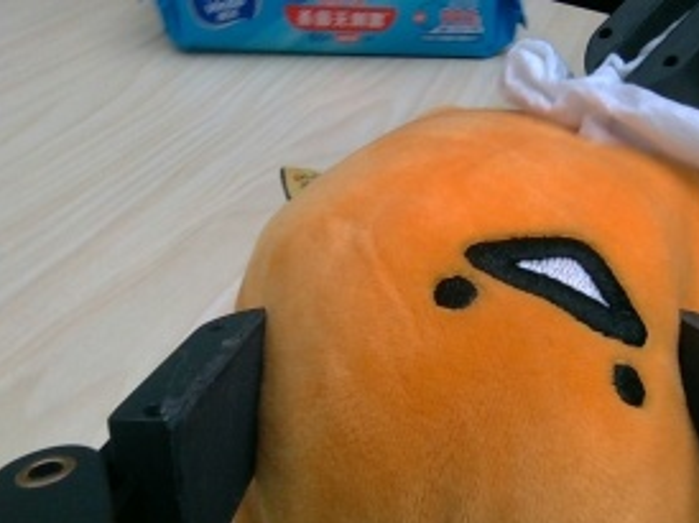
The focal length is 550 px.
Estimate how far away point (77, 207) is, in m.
0.215
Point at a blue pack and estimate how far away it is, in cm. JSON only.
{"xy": [445, 29], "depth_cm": 31.5}
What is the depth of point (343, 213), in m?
0.093
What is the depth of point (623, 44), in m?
0.124
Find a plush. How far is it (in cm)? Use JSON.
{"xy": [391, 498], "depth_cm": 6.3}
